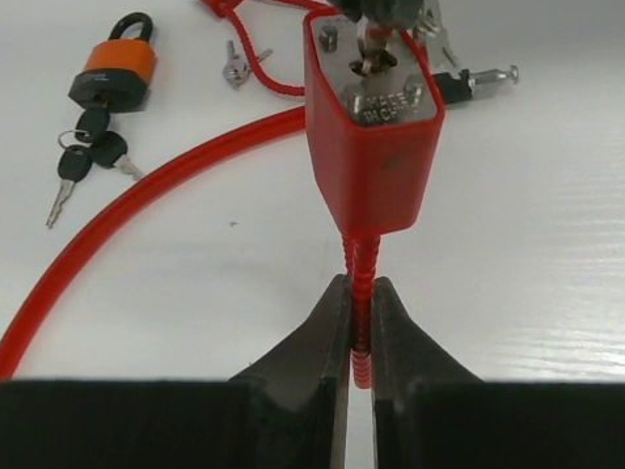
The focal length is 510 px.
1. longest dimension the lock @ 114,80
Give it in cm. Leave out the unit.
6.8
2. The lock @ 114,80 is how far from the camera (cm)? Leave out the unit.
30.5
